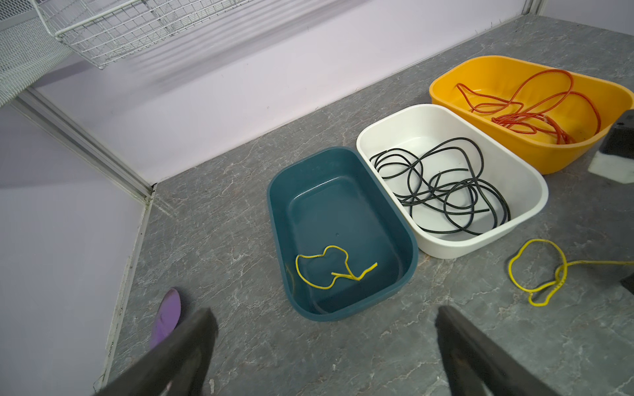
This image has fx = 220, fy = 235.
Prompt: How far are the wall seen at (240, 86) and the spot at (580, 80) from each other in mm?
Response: 635 mm.

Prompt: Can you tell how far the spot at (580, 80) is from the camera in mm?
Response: 341 mm.

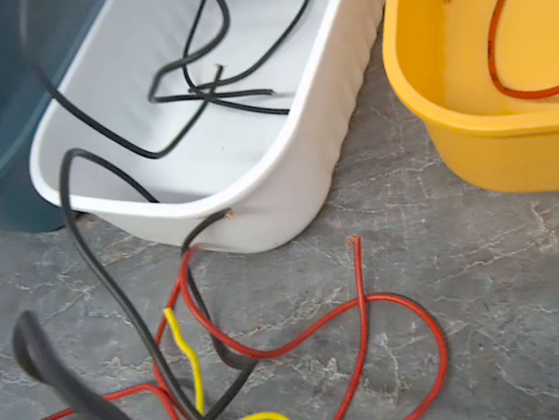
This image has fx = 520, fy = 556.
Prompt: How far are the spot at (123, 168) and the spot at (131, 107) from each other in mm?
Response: 37 mm.

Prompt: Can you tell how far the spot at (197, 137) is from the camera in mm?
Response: 339 mm.

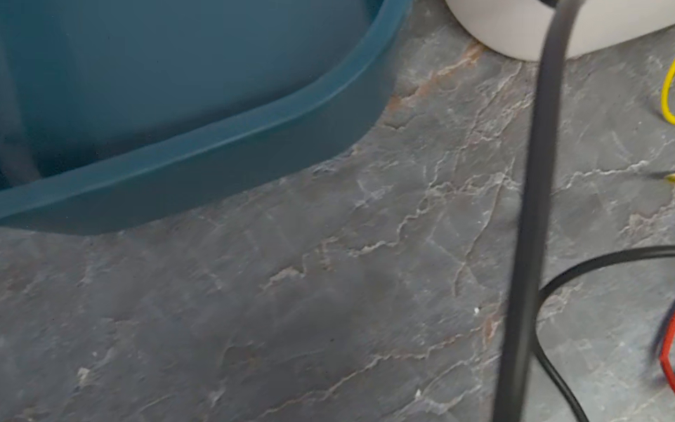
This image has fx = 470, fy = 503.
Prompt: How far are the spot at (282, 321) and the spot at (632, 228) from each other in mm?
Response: 134 mm.

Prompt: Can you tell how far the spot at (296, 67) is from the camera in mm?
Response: 194 mm.

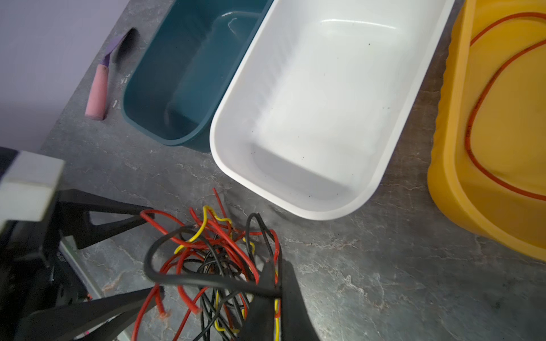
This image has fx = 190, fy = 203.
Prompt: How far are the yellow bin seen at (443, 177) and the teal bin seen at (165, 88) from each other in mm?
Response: 358 mm.

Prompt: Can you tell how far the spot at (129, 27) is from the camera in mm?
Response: 438 mm.

